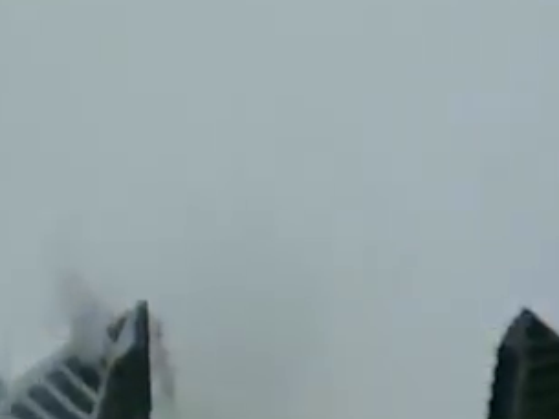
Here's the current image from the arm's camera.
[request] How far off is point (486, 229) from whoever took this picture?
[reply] Roughly 37 centimetres from the viewpoint.
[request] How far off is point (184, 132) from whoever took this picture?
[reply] Roughly 38 centimetres from the viewpoint.
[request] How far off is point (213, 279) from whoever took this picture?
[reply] Roughly 41 centimetres from the viewpoint.
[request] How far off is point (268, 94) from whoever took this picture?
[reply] Roughly 36 centimetres from the viewpoint.
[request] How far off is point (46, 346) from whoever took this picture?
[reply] Roughly 44 centimetres from the viewpoint.
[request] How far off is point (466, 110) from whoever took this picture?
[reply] Roughly 35 centimetres from the viewpoint.
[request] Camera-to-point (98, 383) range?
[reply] Depth: 11 centimetres.
